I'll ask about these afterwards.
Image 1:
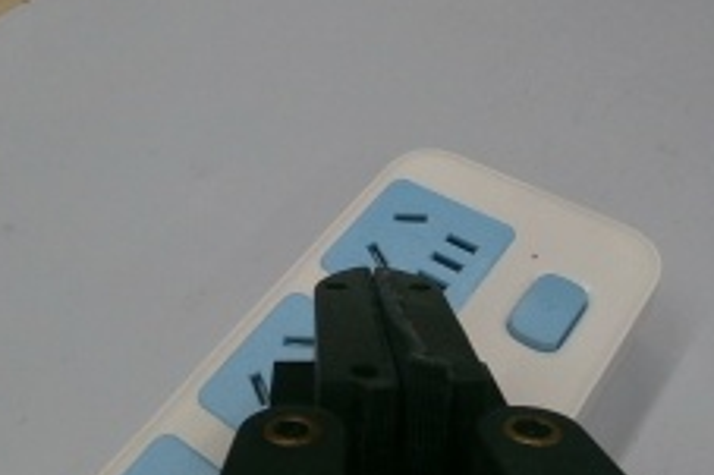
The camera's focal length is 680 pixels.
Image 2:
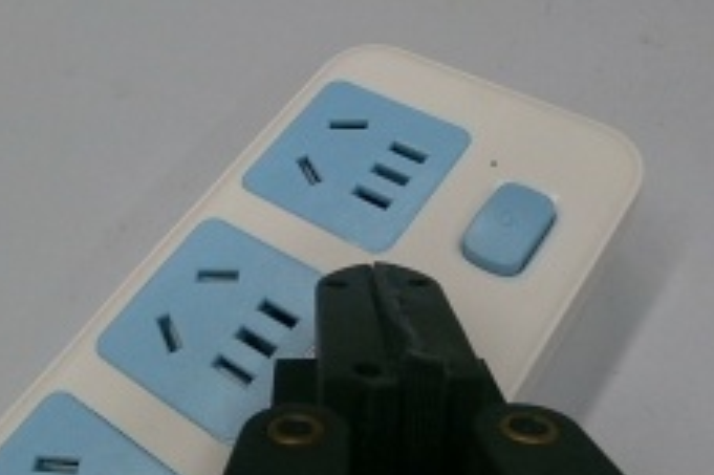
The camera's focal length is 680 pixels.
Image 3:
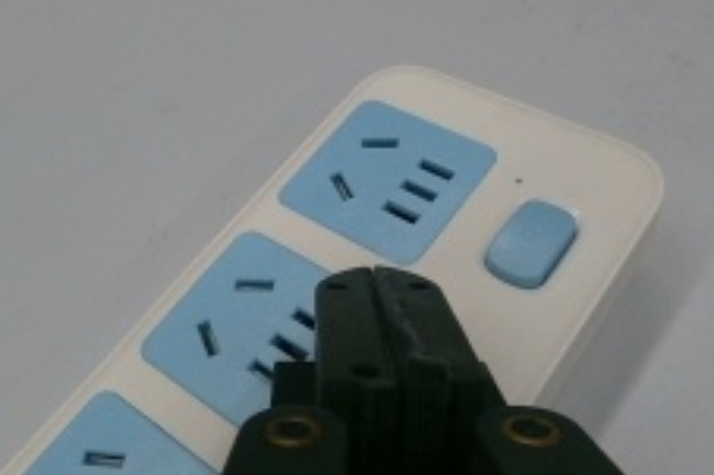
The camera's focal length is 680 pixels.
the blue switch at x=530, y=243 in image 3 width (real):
1 cm.
